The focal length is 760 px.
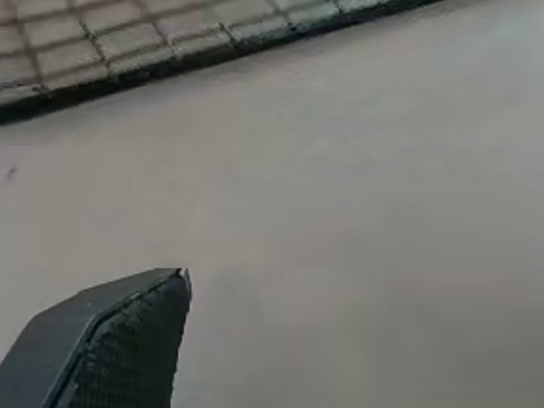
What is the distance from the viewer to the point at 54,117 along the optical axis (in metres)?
0.154

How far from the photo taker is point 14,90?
15.9 centimetres

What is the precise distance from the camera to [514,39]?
16.5cm

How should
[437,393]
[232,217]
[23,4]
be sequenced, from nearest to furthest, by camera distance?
[437,393]
[232,217]
[23,4]

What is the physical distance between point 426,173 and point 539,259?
2.8cm

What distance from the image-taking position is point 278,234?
0.130m

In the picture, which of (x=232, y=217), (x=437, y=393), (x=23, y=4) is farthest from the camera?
(x=23, y=4)

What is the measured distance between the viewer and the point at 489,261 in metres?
0.121

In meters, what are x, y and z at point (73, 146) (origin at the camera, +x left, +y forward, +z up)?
(0.036, 0.149, 0.011)

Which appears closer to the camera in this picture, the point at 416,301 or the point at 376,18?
the point at 416,301

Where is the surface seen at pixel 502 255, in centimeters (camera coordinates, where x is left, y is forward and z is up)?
(-3.8, 12.2, -0.9)

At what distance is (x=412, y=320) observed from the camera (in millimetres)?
114

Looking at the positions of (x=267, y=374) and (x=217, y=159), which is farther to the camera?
(x=217, y=159)

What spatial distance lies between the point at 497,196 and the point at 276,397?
0.056 metres

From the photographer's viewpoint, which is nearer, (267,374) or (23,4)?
(267,374)

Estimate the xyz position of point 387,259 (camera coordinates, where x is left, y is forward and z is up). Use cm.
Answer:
(-1.9, 12.4, -0.9)

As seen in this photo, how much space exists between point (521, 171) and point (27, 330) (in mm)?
92

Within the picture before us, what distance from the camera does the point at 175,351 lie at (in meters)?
0.097

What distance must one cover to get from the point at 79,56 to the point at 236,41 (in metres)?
0.032

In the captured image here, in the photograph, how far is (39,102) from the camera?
0.156m

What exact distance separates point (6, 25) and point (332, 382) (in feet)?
0.371

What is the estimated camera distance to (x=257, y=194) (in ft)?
0.451

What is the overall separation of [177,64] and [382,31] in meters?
0.045
